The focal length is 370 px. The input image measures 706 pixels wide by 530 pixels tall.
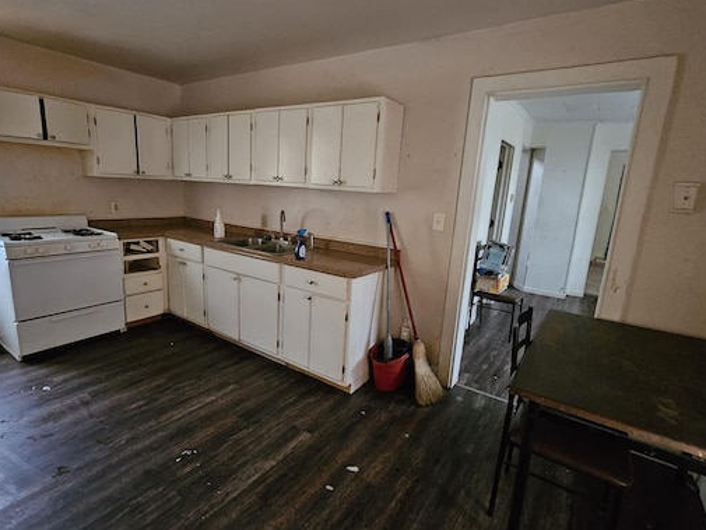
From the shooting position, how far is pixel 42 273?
273cm

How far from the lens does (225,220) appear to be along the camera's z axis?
4010 mm

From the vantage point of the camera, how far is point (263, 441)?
2.14 metres

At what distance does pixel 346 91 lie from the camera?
2.97 m

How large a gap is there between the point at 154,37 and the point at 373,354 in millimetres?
2932

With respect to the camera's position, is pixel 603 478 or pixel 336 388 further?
pixel 336 388

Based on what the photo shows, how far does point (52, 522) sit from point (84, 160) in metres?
3.13

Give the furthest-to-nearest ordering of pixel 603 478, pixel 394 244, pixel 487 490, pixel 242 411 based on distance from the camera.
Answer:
pixel 394 244, pixel 242 411, pixel 487 490, pixel 603 478

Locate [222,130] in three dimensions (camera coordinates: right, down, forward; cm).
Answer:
(-124, -126, 341)

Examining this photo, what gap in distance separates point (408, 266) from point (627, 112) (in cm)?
355

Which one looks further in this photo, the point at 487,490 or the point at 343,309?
the point at 343,309

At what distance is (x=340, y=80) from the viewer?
2988 mm

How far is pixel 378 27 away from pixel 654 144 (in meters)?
1.73

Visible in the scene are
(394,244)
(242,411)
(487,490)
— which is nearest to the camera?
(487,490)

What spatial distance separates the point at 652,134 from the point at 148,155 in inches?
158

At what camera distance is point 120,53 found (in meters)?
3.12

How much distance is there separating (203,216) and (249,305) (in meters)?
1.76

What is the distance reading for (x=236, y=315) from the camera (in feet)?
10.3

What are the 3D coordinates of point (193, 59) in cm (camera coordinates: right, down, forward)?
(-143, -183, 321)

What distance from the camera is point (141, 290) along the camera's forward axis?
3.49m

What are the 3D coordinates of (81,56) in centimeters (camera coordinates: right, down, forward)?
(-251, -192, 325)

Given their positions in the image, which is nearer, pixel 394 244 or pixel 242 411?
pixel 242 411

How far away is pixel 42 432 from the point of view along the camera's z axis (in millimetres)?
2039
